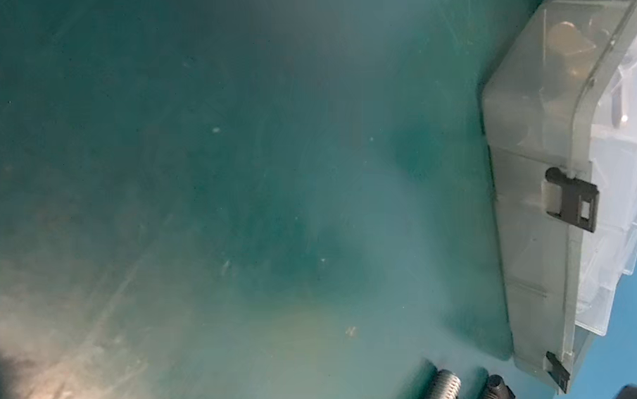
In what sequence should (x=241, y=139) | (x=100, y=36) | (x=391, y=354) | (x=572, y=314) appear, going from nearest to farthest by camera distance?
1. (x=100, y=36)
2. (x=241, y=139)
3. (x=391, y=354)
4. (x=572, y=314)

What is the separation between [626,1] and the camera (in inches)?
7.56

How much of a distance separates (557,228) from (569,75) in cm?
7.5

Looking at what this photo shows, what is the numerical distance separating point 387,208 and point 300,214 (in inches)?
1.82

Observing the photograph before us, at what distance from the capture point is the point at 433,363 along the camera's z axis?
261 millimetres

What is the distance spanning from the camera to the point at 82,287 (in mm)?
104

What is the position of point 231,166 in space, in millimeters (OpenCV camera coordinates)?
(-22, -7, 122)

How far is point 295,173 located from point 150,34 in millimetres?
54

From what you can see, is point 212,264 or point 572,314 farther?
point 572,314

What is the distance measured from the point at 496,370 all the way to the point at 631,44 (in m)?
0.258

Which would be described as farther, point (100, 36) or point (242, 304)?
point (242, 304)

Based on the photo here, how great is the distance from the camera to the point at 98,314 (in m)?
0.108

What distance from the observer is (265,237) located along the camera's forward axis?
0.454 ft

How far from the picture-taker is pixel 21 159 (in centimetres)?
8.9

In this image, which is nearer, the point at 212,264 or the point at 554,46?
the point at 212,264

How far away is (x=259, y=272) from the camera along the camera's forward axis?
0.141 meters

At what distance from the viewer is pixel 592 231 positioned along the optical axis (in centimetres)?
20.5

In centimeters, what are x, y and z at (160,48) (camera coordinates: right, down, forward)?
(-3.2, -2.8, 10.1)

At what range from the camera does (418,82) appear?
0.170 metres

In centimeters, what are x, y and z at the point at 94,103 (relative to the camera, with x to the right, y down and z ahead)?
(-4.2, -1.7, 9.5)

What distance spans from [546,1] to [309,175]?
0.154 meters

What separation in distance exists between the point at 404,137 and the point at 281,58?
6.6 cm

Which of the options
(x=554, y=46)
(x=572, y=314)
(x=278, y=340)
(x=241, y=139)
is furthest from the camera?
(x=572, y=314)
